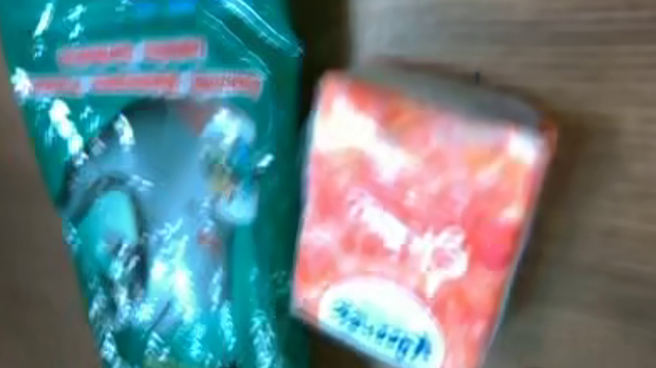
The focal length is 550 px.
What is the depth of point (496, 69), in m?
0.134
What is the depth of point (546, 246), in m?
0.143
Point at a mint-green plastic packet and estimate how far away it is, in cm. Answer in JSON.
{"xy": [151, 46], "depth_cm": 16.5}
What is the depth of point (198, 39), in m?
0.154
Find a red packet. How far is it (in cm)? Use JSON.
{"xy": [429, 149], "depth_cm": 12.1}
